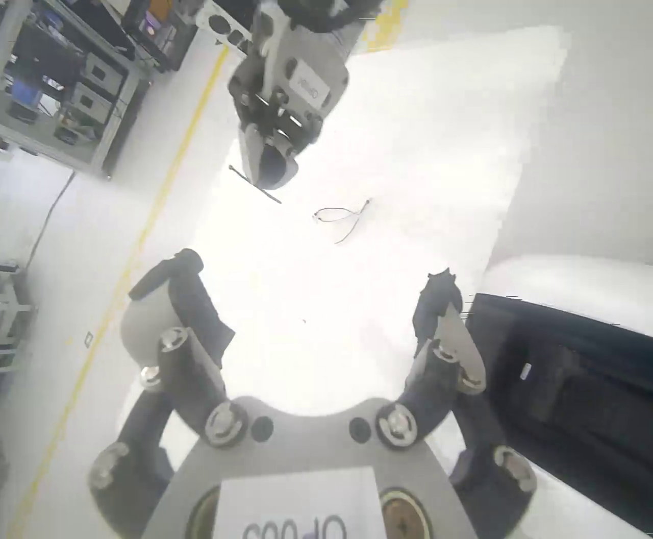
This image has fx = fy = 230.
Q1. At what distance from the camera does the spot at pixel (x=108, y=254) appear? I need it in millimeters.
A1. Approximately 2232mm.

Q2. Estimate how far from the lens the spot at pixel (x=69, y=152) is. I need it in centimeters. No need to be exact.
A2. Approximately 230cm.

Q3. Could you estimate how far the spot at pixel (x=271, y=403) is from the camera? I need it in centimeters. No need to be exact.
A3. Approximately 39cm.

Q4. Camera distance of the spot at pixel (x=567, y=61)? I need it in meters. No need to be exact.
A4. Approximately 0.29m.

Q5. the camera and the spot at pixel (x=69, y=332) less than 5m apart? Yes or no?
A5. Yes.

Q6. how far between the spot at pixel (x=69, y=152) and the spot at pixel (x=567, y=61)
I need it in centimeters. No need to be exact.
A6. Approximately 356cm.

